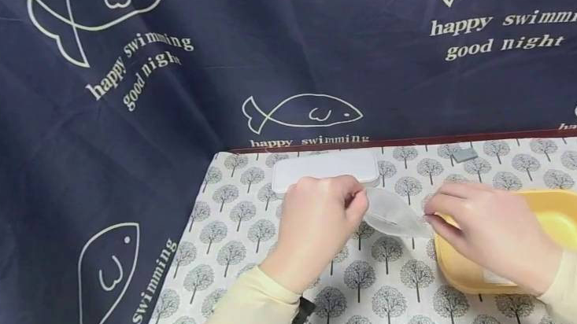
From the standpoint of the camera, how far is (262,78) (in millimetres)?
666

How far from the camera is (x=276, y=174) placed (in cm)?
75.6

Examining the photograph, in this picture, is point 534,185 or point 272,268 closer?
point 272,268

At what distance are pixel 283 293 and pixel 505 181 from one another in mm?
471

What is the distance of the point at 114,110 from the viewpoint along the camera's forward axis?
60.4cm

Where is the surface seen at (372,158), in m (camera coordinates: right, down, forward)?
(0.166, -0.007, 0.719)

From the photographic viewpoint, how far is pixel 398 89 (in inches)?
24.07

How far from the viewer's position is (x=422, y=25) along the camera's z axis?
1.646ft

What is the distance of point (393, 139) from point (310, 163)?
0.177m

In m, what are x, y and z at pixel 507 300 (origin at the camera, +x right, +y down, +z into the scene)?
(0.311, 0.220, 0.497)

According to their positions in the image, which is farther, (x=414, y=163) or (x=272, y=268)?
(x=414, y=163)

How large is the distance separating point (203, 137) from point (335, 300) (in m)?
0.450

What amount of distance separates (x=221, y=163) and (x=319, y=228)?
49.1 centimetres

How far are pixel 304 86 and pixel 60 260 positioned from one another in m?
0.437

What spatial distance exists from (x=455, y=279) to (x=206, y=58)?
1.830 feet

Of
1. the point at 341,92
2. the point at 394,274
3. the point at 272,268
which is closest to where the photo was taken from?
the point at 272,268

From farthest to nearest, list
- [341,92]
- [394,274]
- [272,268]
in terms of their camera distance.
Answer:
[341,92]
[394,274]
[272,268]

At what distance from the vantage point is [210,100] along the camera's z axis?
2.433 ft

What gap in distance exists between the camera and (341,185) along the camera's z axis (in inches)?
15.03

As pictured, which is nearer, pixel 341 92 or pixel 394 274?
pixel 394 274

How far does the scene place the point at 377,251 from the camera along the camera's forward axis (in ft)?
1.972

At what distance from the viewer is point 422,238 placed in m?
0.595

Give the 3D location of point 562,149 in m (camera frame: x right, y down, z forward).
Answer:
(0.511, -0.023, 0.615)
